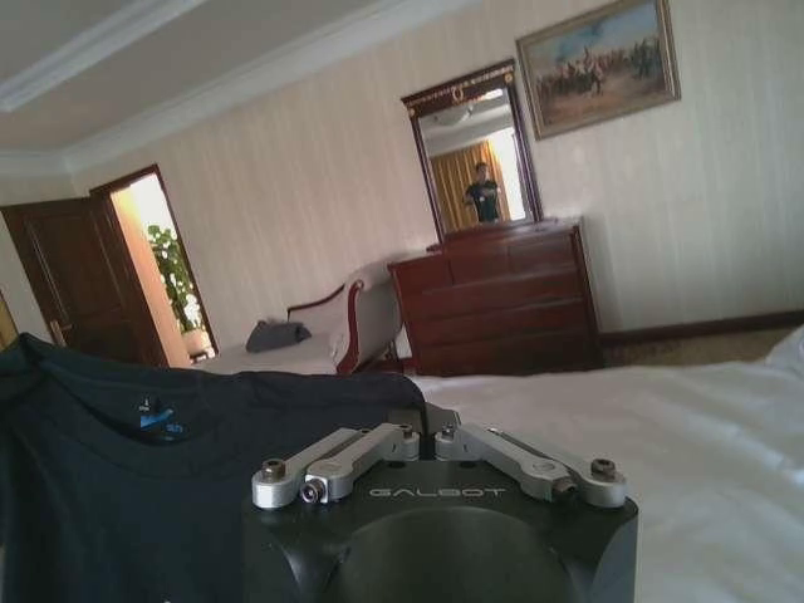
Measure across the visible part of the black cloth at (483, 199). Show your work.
Real span ≈ 24.4 cm
Endpoints: (481, 183), (486, 221)
Apparent span = √((486 - 481)² + (221 - 183)²) = 38 px
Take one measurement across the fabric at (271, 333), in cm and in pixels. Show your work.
Real span ≈ 45.0 cm
Endpoints: (249, 338), (306, 327)
Apparent span = √((306 - 249)² + (338 - 327)²) = 58 px
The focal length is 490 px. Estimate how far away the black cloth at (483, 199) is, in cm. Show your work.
Distance from the camera = focal length · real span / apparent span = 490 · 24.4 / 38 = 314.6 cm
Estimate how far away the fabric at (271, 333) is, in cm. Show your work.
Distance from the camera = focal length · real span / apparent span = 490 · 45.0 / 58 = 380.2 cm
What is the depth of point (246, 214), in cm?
401.7
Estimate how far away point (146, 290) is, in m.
4.774
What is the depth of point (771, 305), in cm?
280.0
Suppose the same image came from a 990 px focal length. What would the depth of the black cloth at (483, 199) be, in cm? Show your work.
Distance from the camera = focal length · real span / apparent span = 990 · 24.4 / 38 = 635.7 cm
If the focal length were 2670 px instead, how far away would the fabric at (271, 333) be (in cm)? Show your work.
Distance from the camera = focal length · real span / apparent span = 2670 · 45.0 / 58 = 2071.6 cm
